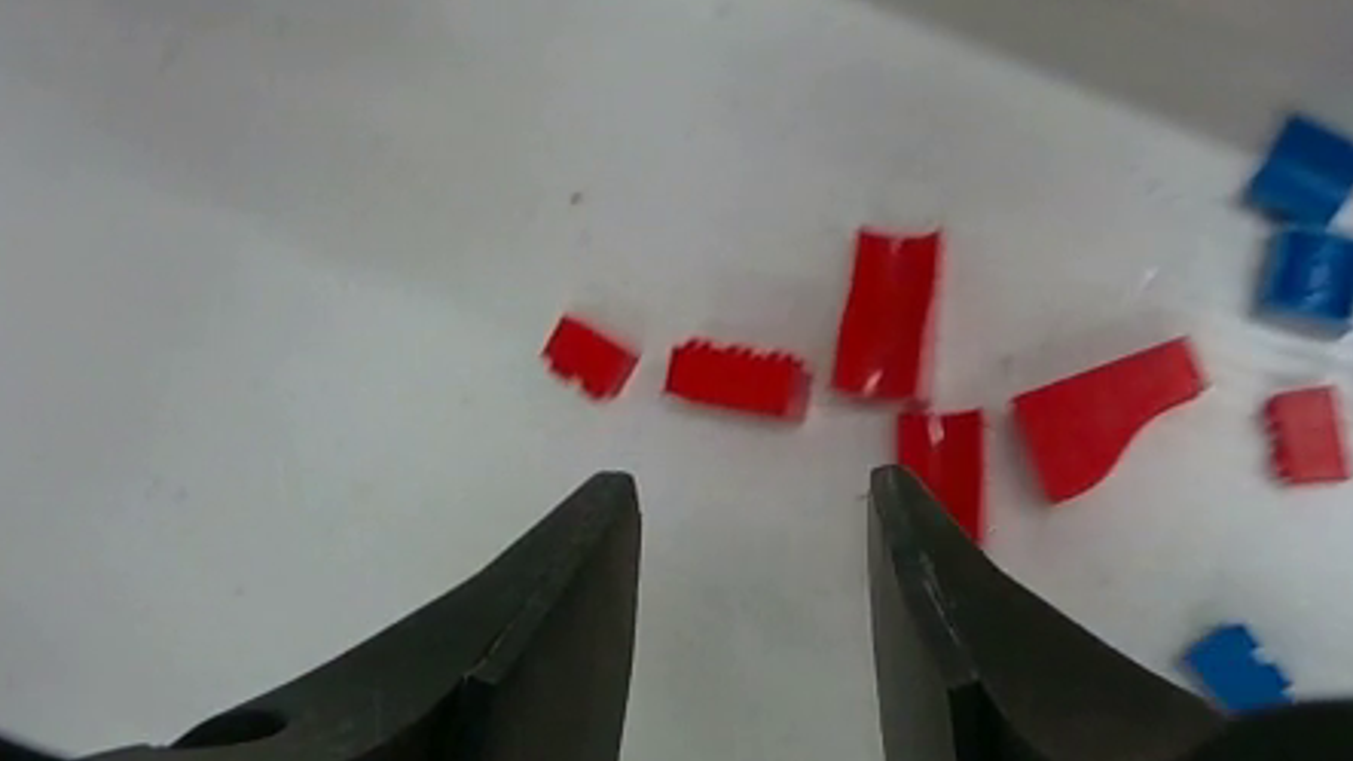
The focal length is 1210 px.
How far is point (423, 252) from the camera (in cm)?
25.5
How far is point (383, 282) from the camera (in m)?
0.256
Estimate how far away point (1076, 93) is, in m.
0.227
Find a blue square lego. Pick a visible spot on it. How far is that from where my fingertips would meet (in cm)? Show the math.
Where the fingertips would meet: pixel (751, 495), depth ≈ 14.9 cm
Blue square lego: pixel (1314, 267), depth ≈ 20.7 cm
Ahead = object depth - fingertip depth = 20.7 - 14.9 = 5.8 cm
Right of the fingertips ≈ 9.5 cm
Down from the fingertips ≈ -3.1 cm
Total distance = √(ahead² + right² + down²) = √(5.8² + 9.5² + (-3.1)²) = 11.6 cm
